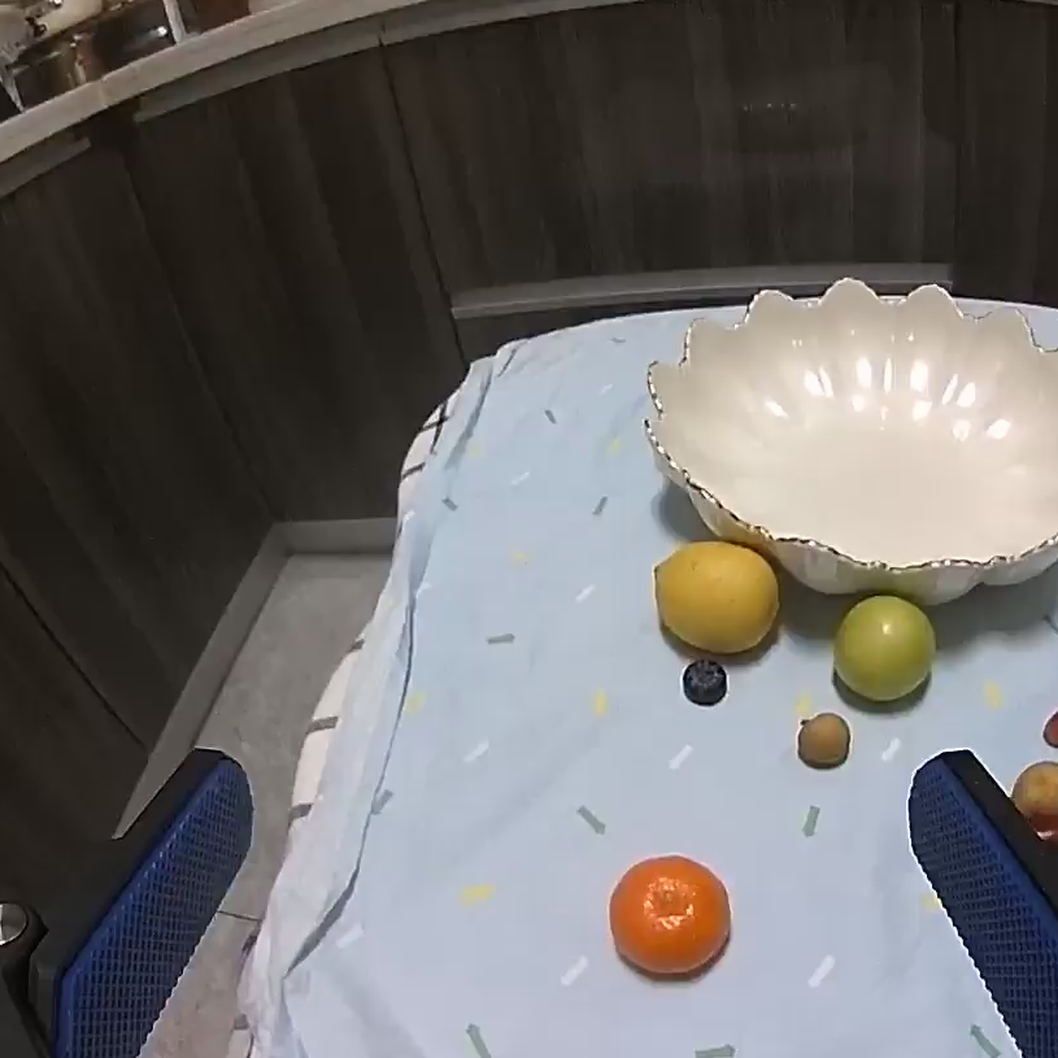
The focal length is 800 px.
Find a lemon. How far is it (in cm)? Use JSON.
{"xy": [715, 592], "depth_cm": 36.6}
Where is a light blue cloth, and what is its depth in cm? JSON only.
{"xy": [456, 1032], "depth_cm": 26.3}
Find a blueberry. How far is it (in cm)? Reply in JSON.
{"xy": [701, 680], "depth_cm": 37.0}
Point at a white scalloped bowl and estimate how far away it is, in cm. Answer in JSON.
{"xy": [874, 440], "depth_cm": 49.7}
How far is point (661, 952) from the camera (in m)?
0.258
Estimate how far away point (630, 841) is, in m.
0.322
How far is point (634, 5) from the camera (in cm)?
64.8
